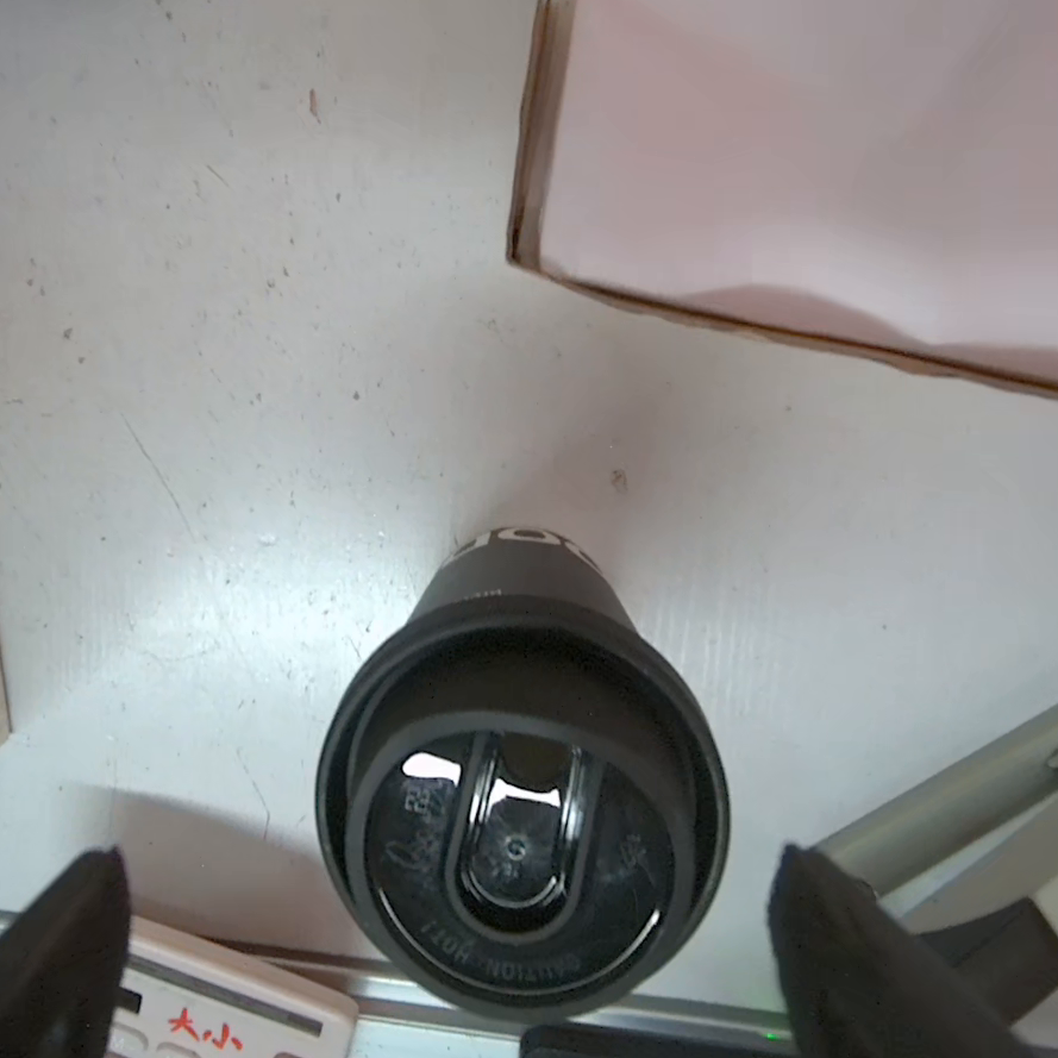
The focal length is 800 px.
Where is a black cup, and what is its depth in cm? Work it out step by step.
Position in the image: (521, 774)
Endpoints: (394, 634), (649, 972)
Size in the image = √((649 − 394)² + (972 − 634)²) = 423 px
Real size ≈ 8.4 cm
Depth = focal length × real size ÷ size in the image = 800 × 8.4 ÷ 423 = 15.9 cm
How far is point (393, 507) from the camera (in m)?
0.279
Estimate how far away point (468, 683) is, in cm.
16.0
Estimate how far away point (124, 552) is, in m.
0.293
